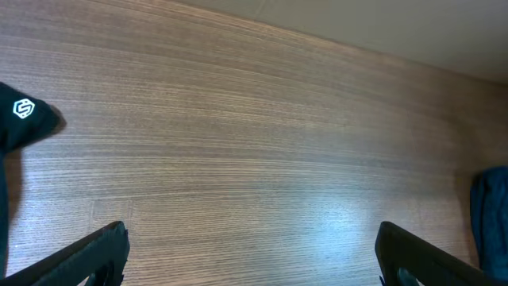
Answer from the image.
What distance along the pointing axis separates the jaws from the dark fabric located at (x=28, y=119)? Roughly is fine. 16 centimeters.
Should the end effector go left or right so it's aligned with the dark fabric located at (x=28, y=119)? Left.
